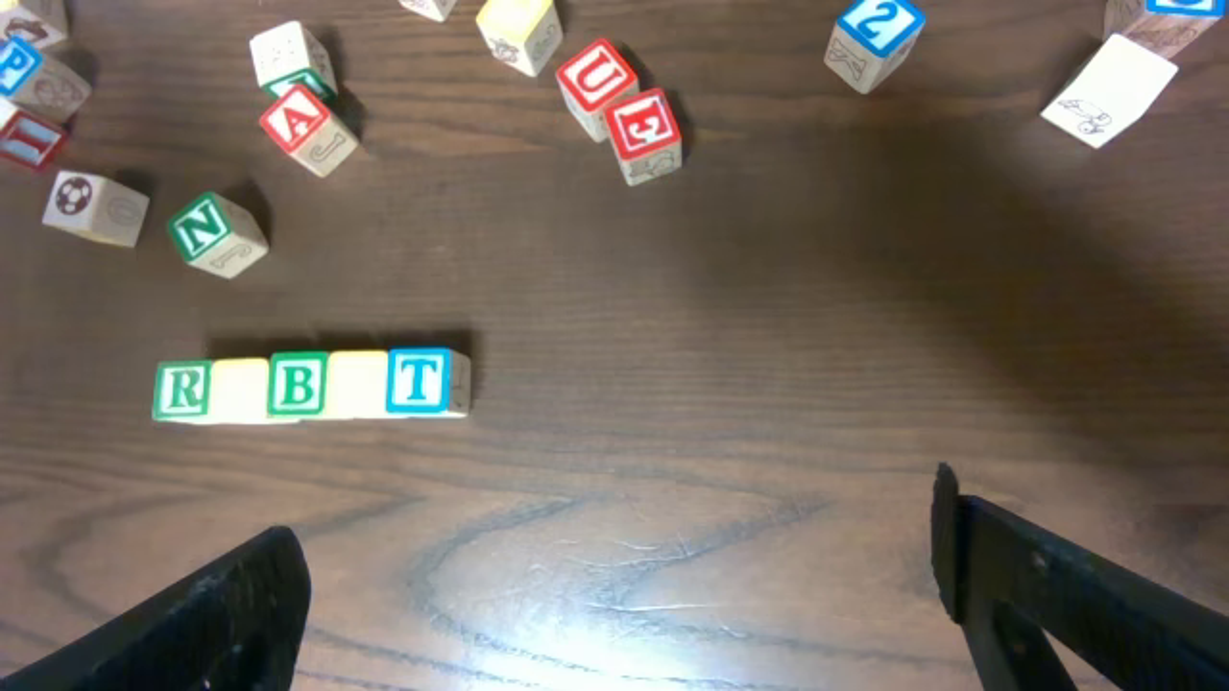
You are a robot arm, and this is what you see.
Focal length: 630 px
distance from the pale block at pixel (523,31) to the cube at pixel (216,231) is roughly 18cm
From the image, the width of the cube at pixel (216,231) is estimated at 4cm.
